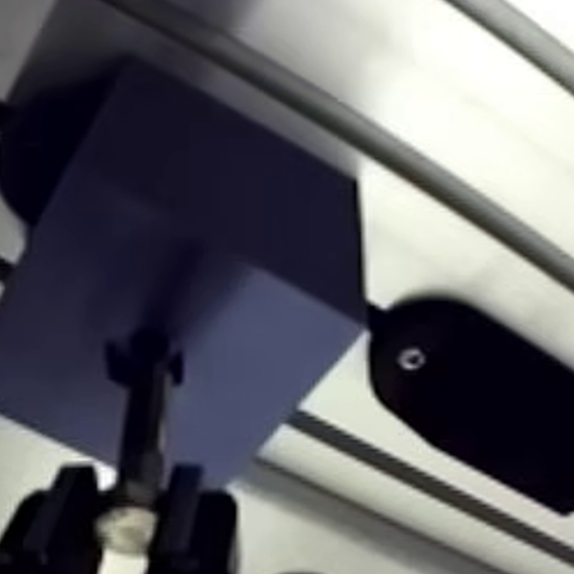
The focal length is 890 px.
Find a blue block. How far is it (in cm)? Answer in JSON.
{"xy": [195, 218], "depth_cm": 18.7}
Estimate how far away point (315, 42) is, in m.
0.220
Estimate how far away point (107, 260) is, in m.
0.187
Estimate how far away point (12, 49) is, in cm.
22.2
